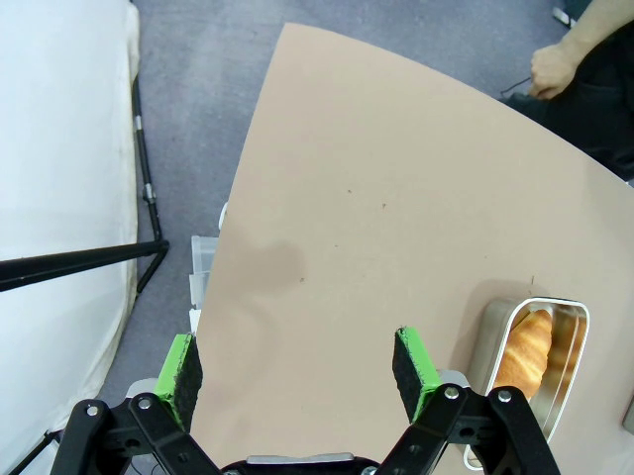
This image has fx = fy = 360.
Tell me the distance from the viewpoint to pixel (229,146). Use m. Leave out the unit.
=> 1.117
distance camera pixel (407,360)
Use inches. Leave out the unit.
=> 4.8
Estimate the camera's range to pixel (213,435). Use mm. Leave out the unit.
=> 297
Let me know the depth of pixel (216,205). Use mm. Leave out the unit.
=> 1125
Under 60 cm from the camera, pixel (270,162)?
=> yes
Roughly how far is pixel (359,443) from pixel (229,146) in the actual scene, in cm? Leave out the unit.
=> 100.3
